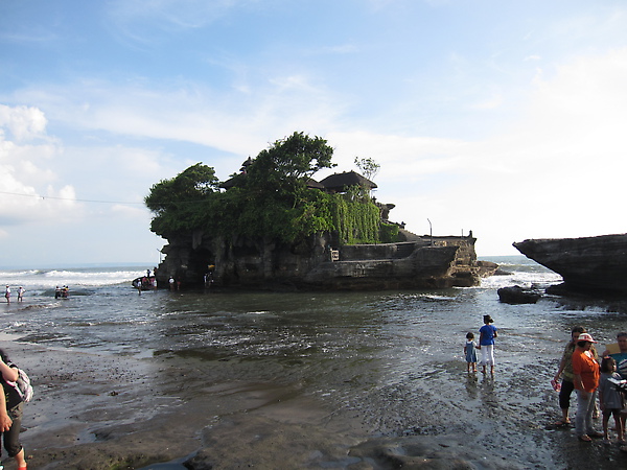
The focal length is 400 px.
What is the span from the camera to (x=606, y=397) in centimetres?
566

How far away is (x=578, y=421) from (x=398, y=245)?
29.3 m

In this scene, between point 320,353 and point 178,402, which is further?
point 320,353

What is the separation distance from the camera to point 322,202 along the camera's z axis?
118ft

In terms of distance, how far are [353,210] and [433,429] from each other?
3209cm

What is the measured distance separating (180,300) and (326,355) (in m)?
20.5

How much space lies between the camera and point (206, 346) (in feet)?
44.3

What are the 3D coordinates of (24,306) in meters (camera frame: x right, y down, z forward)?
(-20.63, 5.11, 28.39)

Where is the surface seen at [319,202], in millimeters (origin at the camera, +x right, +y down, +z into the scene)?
(520, -2978, 35969)

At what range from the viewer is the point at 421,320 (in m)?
18.2

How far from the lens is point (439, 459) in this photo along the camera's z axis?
5207mm

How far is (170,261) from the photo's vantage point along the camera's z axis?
4153 centimetres

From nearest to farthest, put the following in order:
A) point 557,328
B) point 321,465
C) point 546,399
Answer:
point 321,465 < point 546,399 < point 557,328

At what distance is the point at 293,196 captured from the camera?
36.9 m

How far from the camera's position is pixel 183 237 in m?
41.2

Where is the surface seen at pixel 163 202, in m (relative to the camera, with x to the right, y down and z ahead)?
(-15.79, -3.47, 41.88)

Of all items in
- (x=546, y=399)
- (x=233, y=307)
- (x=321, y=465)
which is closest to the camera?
(x=321, y=465)

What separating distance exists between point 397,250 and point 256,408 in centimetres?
2856

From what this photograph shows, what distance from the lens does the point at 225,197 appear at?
127ft

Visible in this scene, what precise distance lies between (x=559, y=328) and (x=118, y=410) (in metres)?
16.2

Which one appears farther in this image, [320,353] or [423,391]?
[320,353]

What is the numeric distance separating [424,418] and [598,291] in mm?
22434

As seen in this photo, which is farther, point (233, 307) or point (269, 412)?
point (233, 307)
